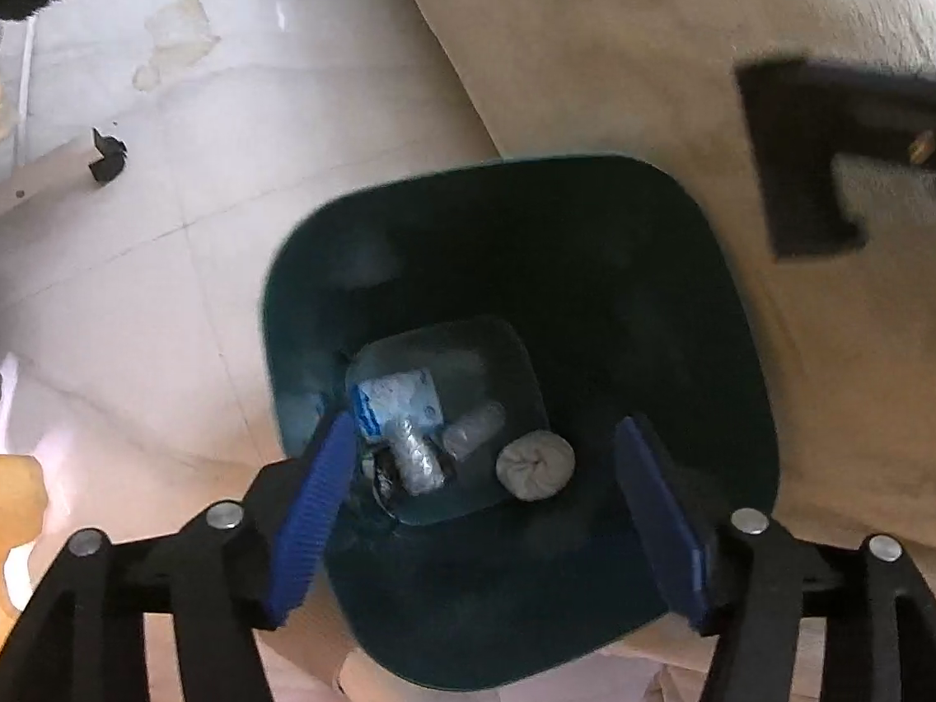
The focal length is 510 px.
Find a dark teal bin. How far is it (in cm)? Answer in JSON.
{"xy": [570, 253], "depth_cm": 34.9}
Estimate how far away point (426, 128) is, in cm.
54.6
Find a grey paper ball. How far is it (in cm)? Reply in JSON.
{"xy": [535, 465], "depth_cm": 43.0}
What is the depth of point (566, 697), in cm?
42.1
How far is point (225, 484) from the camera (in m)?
0.408
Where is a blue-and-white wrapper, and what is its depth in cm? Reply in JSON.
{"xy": [397, 397], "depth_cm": 44.1}
